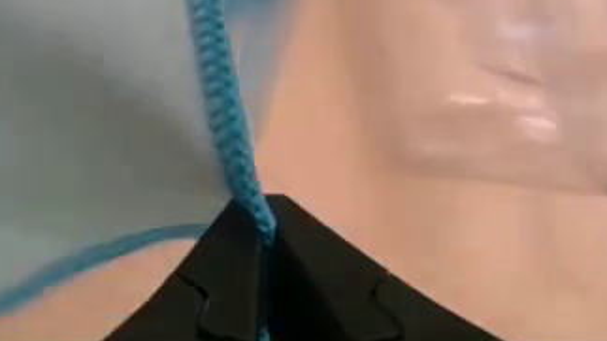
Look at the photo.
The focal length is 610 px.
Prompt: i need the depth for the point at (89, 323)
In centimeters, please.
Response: 22.9 centimeters.

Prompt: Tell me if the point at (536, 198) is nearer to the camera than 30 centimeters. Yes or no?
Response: No

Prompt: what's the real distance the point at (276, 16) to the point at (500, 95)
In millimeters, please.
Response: Around 154 millimeters.

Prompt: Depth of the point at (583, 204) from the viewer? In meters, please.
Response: It's about 0.410 meters away.

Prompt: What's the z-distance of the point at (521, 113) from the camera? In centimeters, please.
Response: 37.8 centimeters.

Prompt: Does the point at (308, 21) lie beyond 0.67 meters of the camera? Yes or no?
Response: No

